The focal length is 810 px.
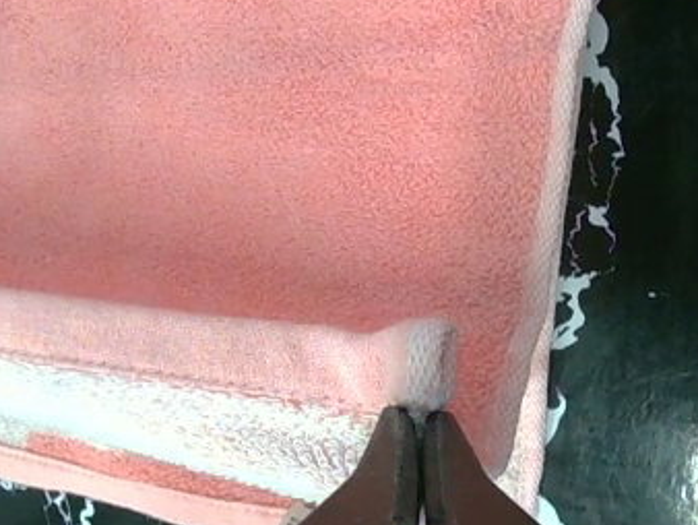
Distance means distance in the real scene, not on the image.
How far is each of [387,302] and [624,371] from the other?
0.214ft

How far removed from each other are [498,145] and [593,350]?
6.0 cm

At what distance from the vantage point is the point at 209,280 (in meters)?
0.22

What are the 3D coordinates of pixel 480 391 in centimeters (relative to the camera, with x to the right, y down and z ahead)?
(2.8, 2.8, 17.1)

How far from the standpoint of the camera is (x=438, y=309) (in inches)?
7.54

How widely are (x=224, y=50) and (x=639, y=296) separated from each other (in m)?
0.13

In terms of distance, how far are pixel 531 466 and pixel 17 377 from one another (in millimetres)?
134

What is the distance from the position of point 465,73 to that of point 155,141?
0.299ft

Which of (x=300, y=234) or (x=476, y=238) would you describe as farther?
(x=300, y=234)

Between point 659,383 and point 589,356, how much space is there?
0.02 metres

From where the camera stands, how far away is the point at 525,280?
7.33 inches

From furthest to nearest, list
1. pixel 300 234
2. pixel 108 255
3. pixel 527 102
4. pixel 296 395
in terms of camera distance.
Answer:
pixel 108 255, pixel 300 234, pixel 527 102, pixel 296 395

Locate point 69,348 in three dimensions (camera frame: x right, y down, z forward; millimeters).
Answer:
(-63, 20, 188)

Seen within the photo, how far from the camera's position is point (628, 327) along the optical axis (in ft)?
0.66

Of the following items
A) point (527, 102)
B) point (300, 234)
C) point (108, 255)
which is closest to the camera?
point (527, 102)

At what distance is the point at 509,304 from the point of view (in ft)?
0.61

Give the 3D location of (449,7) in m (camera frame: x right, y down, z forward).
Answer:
(0.024, -0.060, 0.196)

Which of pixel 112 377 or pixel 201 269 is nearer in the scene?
pixel 112 377

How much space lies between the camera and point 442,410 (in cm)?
14.2

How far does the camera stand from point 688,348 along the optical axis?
196 millimetres

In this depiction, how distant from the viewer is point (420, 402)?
0.15m

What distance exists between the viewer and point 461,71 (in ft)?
0.64

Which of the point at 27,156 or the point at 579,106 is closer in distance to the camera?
the point at 579,106
